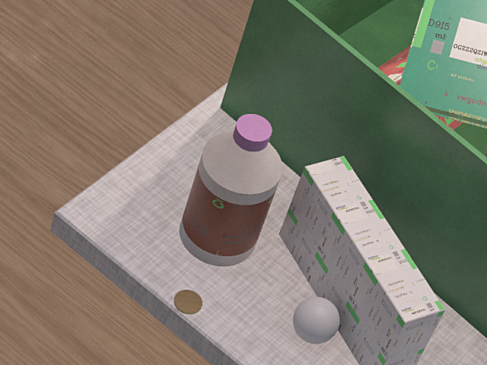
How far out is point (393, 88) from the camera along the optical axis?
146.8cm

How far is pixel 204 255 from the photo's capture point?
59.72 inches

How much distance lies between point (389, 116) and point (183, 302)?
23.5cm

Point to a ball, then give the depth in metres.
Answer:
(316,320), 1.465 metres

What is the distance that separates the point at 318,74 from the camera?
1.526 m

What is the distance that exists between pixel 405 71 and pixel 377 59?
6.77 inches

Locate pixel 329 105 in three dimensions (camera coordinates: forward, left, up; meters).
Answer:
(1.536, -0.075, 0.068)

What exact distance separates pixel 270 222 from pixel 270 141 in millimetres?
88

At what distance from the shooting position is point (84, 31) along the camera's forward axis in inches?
113.54

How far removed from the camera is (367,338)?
4.810 ft

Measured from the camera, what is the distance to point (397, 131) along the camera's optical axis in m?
1.491

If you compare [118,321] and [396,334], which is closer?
[396,334]

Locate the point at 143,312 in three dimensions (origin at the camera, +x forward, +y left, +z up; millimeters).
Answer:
(2549, 145, -190)

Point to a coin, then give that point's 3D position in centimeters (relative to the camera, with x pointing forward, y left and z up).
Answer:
(188, 302), at (149.0, 4.7, -10.2)

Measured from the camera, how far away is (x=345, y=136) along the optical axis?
154.0 cm

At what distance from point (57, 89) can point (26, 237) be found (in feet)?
1.003

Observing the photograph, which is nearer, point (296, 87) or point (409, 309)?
point (409, 309)

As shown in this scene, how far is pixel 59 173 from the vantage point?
105.53 inches

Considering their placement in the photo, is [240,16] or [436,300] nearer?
[436,300]
